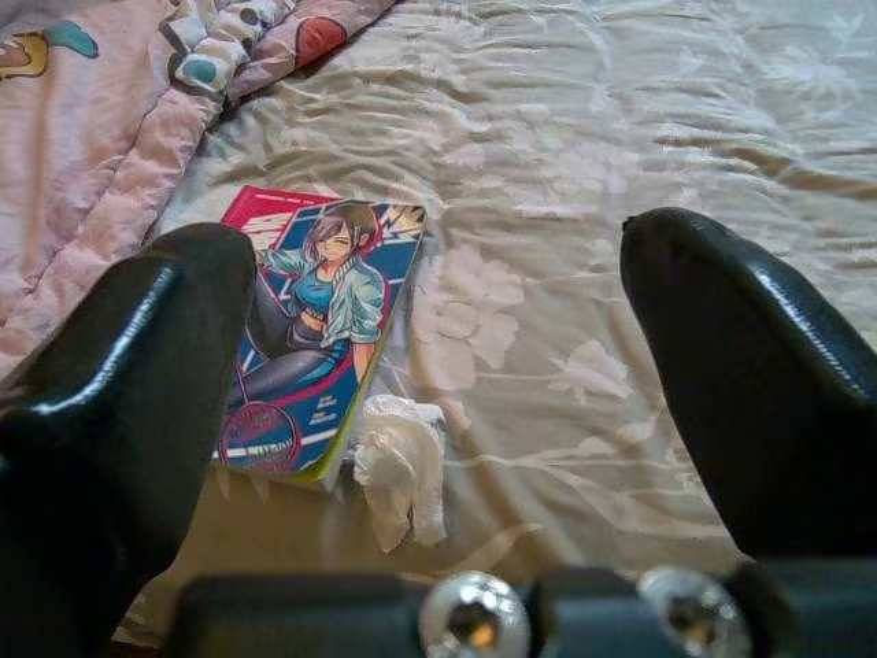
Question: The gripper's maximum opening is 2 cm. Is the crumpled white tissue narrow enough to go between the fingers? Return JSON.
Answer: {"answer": false}

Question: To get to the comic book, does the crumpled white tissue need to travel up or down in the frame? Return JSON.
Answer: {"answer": "up"}

